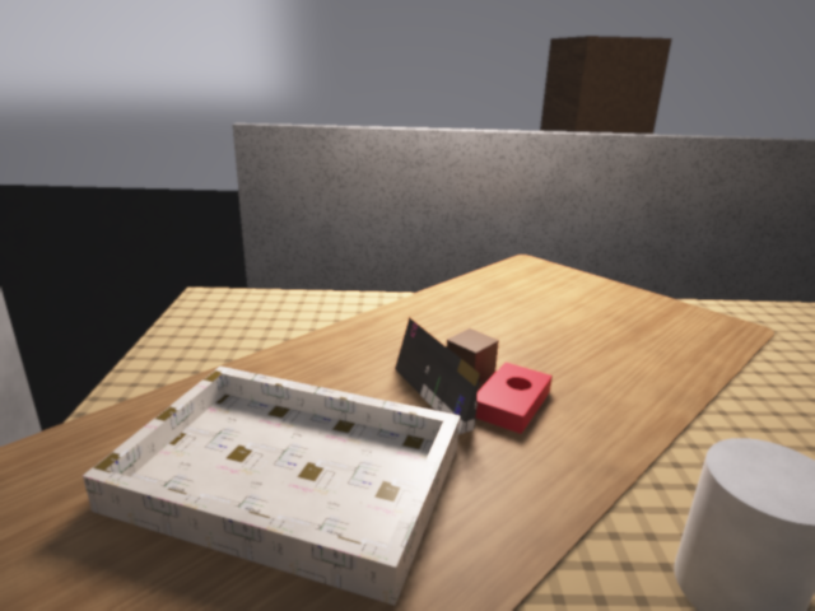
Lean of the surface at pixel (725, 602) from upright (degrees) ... 0 deg
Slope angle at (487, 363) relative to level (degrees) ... 90 deg
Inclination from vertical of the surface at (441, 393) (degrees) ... 15 deg
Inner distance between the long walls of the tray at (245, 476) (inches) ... 5 inches
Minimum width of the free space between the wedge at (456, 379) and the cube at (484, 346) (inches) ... 1 inch
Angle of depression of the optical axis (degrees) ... 24 deg
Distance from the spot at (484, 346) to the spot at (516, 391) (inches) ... 2 inches
